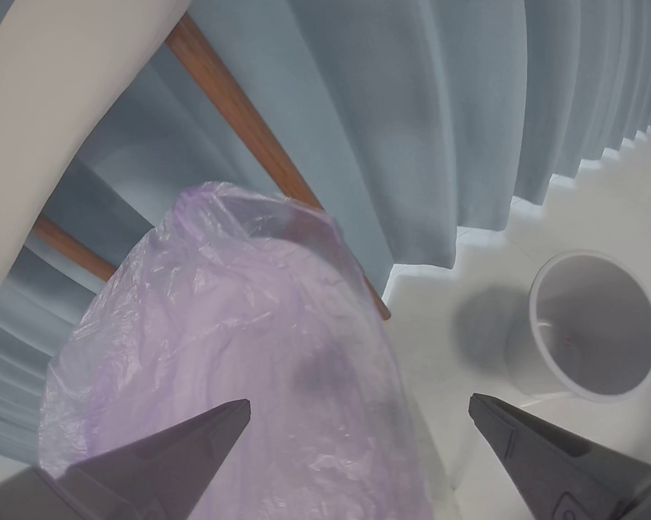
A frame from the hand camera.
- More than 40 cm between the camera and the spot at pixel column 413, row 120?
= no
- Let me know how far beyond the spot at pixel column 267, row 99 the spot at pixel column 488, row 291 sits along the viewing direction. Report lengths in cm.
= 28.2
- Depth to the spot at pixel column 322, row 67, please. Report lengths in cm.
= 26.2
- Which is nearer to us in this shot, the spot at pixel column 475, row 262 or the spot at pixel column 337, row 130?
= spot at pixel column 337, row 130
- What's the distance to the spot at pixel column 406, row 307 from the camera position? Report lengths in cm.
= 55.9
